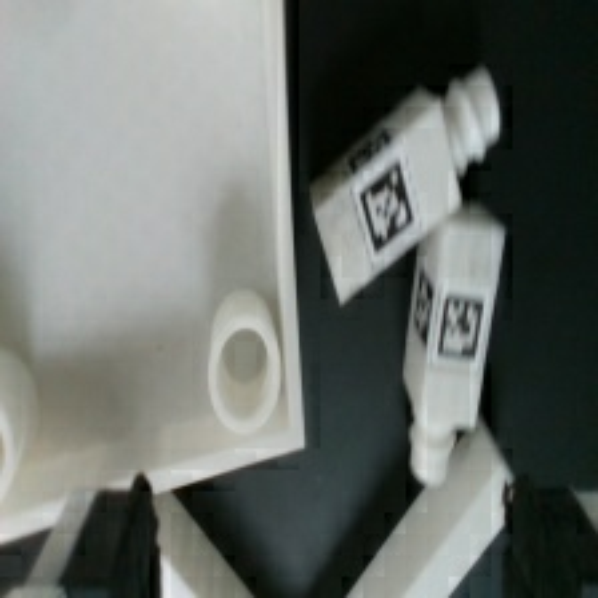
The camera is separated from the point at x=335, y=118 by 21.7 cm.
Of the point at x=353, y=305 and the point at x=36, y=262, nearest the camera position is the point at x=36, y=262.
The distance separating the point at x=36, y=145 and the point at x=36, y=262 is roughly 3.2 cm.
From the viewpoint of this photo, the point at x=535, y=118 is 22.4 cm away.
